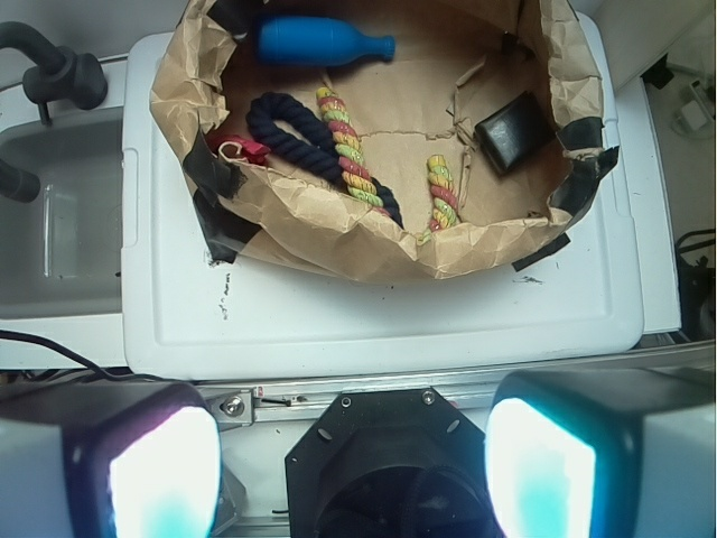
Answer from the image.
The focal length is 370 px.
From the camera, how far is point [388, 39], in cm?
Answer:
about 30.4 cm
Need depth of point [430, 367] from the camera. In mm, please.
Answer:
about 303 mm
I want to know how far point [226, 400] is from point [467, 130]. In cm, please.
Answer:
about 30.2 cm
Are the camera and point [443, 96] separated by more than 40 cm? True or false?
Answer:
false
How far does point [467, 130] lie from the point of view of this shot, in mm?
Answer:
about 304 mm
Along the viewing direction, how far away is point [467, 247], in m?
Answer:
about 0.204 m
